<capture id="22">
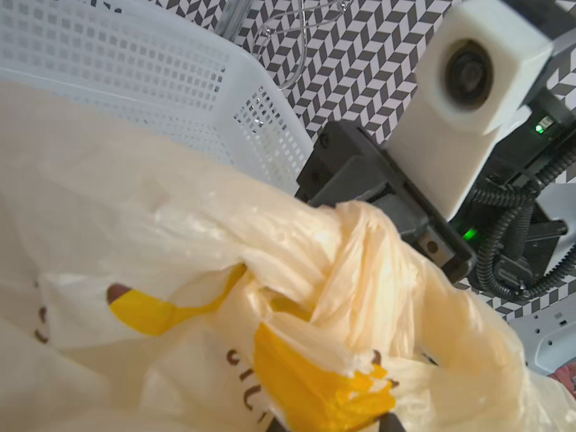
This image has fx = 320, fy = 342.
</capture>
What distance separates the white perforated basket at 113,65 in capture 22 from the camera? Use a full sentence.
From where the picture was taken, the white perforated basket at 113,65 in capture 22 is about 41.0 centimeters away.
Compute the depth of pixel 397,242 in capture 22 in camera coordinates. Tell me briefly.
The depth of pixel 397,242 in capture 22 is 11.3 centimeters.
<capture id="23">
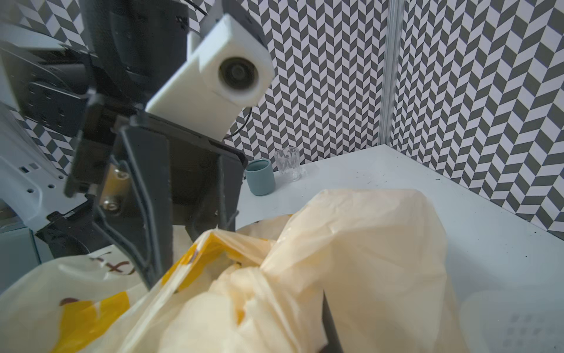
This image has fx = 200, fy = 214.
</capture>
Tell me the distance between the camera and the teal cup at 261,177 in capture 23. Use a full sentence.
Measured from the camera, the teal cup at 261,177 in capture 23 is 53.5 centimeters away.
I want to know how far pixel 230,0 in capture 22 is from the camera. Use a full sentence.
By my estimate, pixel 230,0 in capture 22 is 68.4 centimeters from the camera.
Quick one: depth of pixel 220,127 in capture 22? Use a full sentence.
The estimated depth of pixel 220,127 in capture 22 from the camera is 52.6 centimeters.
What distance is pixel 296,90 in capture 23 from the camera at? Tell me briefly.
The scene depth at pixel 296,90 in capture 23 is 62.3 centimeters.
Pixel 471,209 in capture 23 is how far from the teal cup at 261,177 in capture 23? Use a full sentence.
The vector from the teal cup at 261,177 in capture 23 to pixel 471,209 in capture 23 has a length of 48.7 centimeters.
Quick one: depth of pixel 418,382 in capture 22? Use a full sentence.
From the lens, pixel 418,382 in capture 22 is about 10.4 centimeters away.
